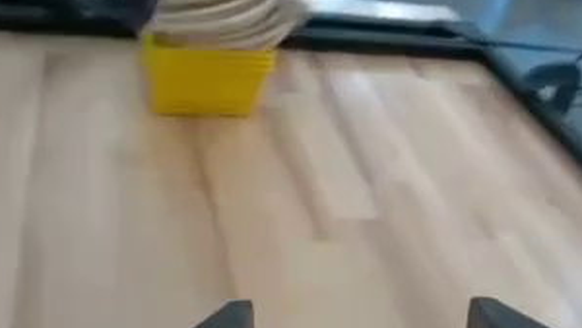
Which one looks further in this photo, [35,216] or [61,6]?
[61,6]

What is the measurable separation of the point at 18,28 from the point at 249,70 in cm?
27.8

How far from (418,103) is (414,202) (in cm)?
19.5

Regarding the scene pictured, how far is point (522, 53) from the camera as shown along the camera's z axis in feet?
11.07

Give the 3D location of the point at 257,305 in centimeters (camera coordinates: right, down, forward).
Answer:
(-2.3, 9.6, 42.1)

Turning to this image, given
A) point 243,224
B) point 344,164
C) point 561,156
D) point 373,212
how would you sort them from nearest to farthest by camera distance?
point 243,224 → point 373,212 → point 344,164 → point 561,156

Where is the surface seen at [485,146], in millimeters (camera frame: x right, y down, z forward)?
(204, -18, 658)

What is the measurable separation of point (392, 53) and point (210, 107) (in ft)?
1.01

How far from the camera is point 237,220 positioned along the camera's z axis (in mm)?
492

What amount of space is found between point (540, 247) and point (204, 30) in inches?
13.37

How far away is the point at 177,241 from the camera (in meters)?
0.46

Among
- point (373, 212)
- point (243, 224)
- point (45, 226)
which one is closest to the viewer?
point (45, 226)

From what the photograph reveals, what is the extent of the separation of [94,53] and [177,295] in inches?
13.91

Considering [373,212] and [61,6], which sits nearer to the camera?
[373,212]

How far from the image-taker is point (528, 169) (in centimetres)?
63.2

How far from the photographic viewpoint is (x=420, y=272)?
47.5 centimetres

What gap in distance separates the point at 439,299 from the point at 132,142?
28.9 centimetres

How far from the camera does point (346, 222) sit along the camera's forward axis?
51.2cm

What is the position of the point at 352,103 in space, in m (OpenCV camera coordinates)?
(0.066, -0.063, 0.681)

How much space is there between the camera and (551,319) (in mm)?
458

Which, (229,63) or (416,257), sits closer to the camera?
(416,257)

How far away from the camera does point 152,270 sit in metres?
0.43

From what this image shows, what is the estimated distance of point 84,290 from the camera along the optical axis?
0.41 meters
